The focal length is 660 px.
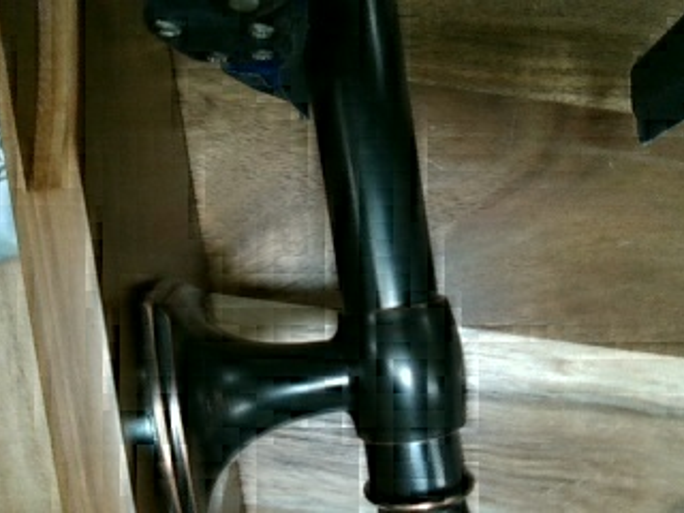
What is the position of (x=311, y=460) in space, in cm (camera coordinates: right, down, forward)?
(-1.0, 6.4, 20.7)

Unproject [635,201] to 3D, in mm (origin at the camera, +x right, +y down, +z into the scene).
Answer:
(91, -17, 205)

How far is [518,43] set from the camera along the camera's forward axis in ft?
0.662

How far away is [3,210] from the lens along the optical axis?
0.191m

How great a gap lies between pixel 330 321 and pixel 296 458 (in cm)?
4.4

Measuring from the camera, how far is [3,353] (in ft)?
0.668

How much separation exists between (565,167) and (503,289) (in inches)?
1.66

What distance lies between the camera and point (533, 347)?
206 mm

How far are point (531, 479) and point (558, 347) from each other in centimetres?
4.3

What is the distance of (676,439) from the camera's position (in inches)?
8.18

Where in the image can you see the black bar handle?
(383, 268)

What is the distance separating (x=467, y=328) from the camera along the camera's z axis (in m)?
0.206

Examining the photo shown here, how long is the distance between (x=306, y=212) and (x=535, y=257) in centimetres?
7.2

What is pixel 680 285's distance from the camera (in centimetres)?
20.6

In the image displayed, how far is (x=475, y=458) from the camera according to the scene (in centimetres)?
20.8
